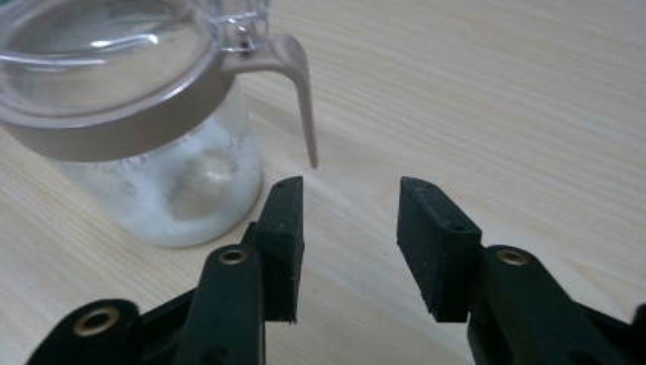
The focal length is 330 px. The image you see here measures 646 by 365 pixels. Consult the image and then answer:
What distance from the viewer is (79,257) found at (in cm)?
16.3

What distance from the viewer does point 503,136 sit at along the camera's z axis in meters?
0.21

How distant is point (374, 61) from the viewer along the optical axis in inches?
9.71

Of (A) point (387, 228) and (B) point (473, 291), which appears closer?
(B) point (473, 291)

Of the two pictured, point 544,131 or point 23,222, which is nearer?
point 23,222

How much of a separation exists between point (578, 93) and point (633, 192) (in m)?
0.08

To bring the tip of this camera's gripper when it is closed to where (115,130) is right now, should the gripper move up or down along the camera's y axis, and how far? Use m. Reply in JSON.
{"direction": "up", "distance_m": 0.022}

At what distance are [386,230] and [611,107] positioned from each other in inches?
7.36

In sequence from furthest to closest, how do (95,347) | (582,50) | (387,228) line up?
(582,50), (387,228), (95,347)

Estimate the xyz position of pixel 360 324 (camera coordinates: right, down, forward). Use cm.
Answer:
(1.7, 6.4, 14.8)

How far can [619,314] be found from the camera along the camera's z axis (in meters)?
0.15

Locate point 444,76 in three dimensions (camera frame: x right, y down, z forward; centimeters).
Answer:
(8.8, -7.6, 23.8)

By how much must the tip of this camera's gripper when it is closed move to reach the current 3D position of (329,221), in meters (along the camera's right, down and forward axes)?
(-0.005, 0.014, 0.063)

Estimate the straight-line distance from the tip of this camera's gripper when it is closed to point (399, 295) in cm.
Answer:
6.9

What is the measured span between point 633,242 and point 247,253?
7.99 inches

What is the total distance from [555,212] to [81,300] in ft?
0.80

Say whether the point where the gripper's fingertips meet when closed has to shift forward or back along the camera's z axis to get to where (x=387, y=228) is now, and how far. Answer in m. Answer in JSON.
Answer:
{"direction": "forward", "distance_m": 0.060}

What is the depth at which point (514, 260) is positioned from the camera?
68 mm

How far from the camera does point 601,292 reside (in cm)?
15.6

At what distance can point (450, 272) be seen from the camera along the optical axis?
0.243ft

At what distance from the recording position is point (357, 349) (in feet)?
0.47

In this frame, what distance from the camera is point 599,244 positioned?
169 millimetres

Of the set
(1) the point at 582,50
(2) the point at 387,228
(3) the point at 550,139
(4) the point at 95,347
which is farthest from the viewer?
(1) the point at 582,50

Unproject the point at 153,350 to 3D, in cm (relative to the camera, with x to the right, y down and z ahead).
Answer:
(-3.1, 3.1, 6.1)

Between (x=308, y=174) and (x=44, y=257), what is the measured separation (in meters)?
0.14

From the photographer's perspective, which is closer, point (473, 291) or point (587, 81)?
point (473, 291)

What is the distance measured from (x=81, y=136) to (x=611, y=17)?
390 mm
